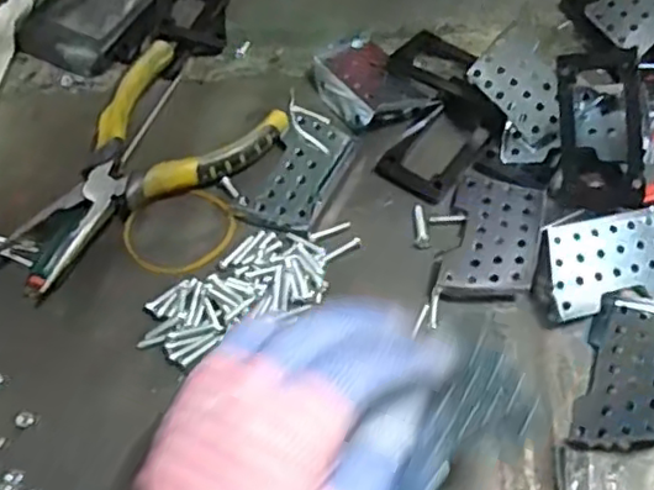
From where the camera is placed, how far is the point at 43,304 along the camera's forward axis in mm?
392

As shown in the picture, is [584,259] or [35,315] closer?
[584,259]

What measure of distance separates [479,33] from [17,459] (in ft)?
1.107

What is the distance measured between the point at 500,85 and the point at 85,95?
249mm

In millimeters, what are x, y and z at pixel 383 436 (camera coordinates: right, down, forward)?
(20, 64, 246)

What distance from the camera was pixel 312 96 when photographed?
436mm

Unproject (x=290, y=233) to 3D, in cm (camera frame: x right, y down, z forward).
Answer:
(-1.7, -0.6, 38.5)

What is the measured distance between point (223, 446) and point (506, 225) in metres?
0.199

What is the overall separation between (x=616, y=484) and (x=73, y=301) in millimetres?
276

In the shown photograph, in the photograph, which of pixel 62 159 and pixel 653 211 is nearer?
pixel 653 211

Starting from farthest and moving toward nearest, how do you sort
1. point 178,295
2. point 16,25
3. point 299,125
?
point 16,25
point 299,125
point 178,295

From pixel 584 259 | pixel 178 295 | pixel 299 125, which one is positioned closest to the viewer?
pixel 584 259

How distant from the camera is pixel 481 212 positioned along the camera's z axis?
371 millimetres

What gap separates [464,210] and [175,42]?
0.676 ft

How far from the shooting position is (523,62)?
0.394 metres

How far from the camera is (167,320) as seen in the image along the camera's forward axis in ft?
1.209

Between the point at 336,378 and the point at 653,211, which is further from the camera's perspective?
the point at 653,211

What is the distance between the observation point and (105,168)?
1.322 feet

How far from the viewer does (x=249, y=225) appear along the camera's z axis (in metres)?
0.391

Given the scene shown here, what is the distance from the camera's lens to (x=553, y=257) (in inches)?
13.19

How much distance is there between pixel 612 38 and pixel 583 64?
0.072 meters

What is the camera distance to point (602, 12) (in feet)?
1.375

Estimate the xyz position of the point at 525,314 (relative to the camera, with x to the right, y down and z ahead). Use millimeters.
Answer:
(97, 34, 347)
